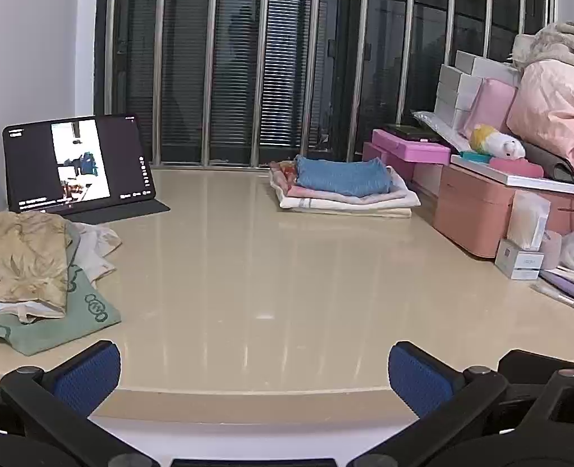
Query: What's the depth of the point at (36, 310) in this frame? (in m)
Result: 0.374 meters
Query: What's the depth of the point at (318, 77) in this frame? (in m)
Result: 1.068 meters
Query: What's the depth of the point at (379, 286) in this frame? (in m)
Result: 0.539 meters
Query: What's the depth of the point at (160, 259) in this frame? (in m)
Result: 0.558 meters
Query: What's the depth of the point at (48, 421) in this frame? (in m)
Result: 0.064 meters
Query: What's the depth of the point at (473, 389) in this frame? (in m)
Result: 0.085 meters
